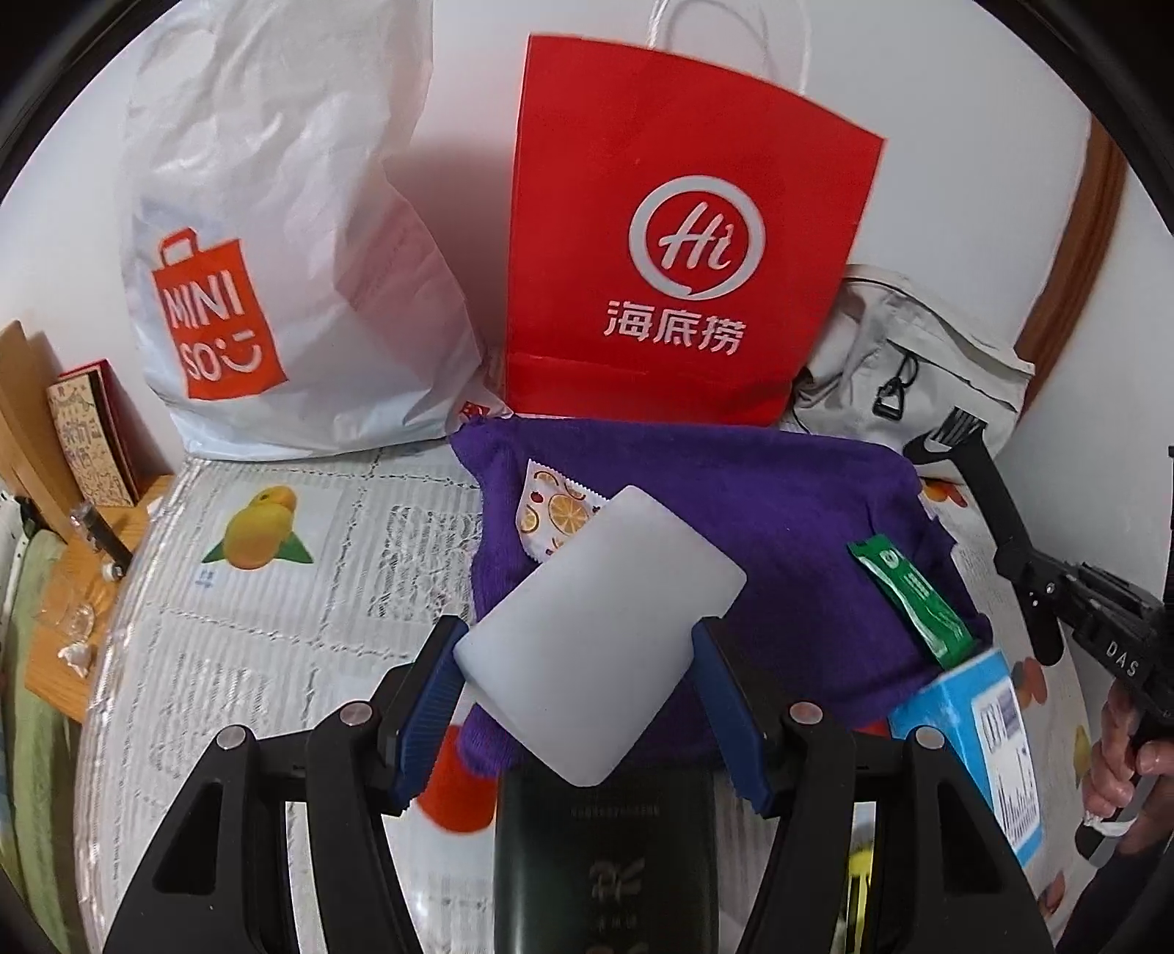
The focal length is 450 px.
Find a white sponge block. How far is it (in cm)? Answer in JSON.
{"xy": [599, 635], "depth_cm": 11.2}
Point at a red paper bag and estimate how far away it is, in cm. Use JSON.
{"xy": [683, 243], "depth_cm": 23.5}
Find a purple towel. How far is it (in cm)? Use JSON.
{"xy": [771, 529], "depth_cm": 29.8}
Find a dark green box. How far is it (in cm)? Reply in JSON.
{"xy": [606, 859], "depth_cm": 11.6}
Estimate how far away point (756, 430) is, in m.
0.313
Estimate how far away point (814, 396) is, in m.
0.369
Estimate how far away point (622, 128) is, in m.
0.181
